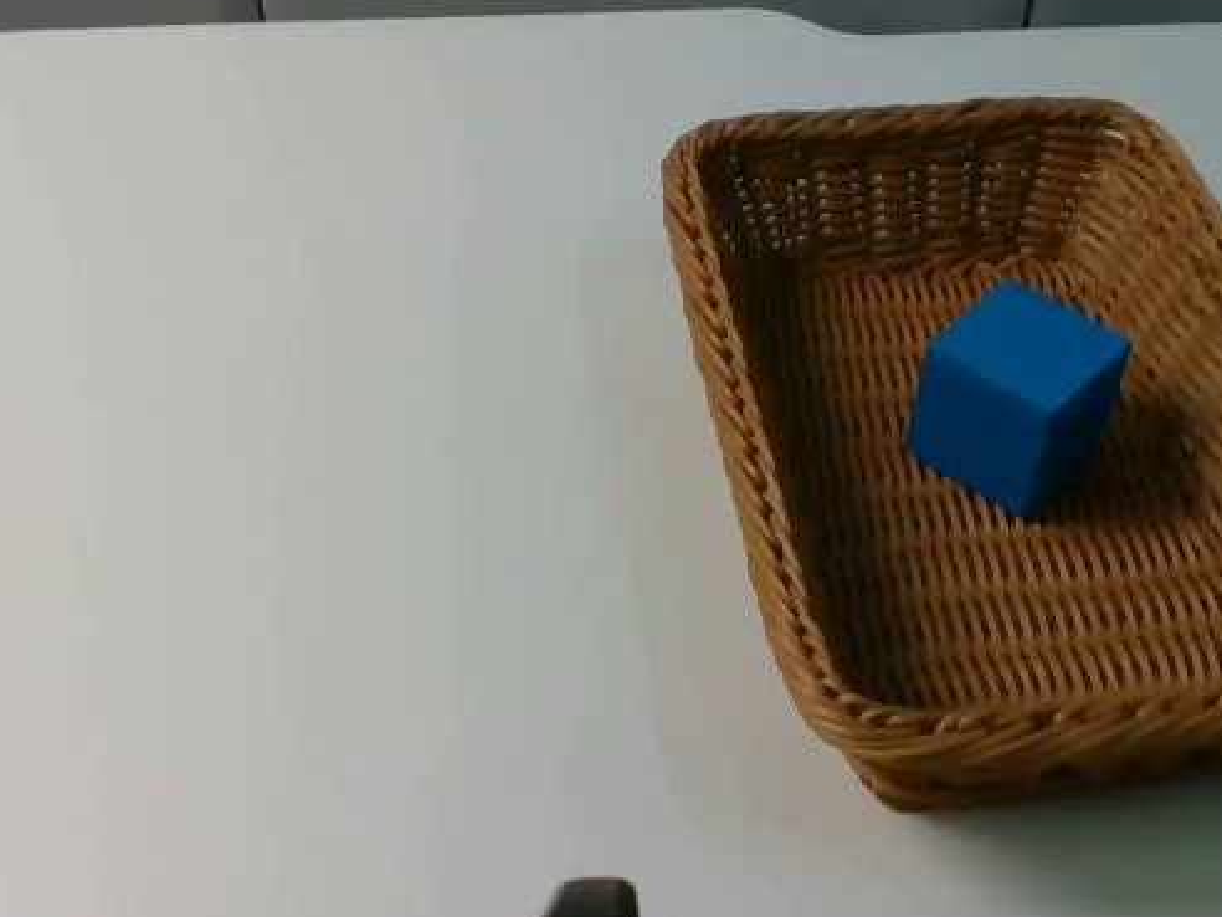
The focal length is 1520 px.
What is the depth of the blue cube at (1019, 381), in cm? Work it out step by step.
Actual size ≈ 6.9 cm
Edge pixels: (968, 486), (1059, 303)
Size in pixels = √((1059 - 968)² + (486 - 303)²) = 204 px
Depth = focal length · actual size / size in pixels = 1520 · 6.9 / 204 = 51.4 cm
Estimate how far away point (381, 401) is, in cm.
57.7
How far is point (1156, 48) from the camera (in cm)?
76.7
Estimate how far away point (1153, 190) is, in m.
0.587
